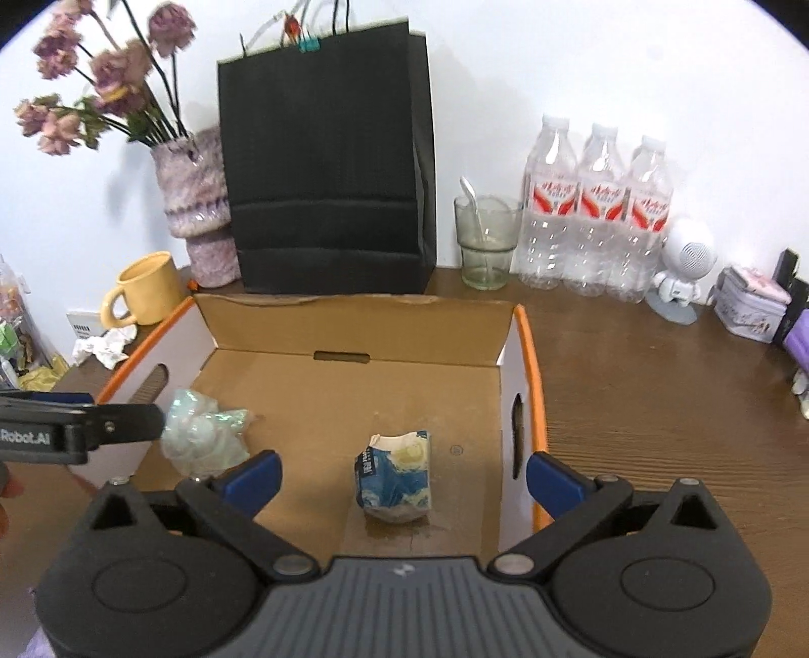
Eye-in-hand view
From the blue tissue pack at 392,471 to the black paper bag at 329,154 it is 33.0 centimeters.
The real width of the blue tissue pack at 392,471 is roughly 4.8 centimeters.
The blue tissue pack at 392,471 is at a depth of 23.8 centimeters.
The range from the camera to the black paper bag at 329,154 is 35.8 centimeters.
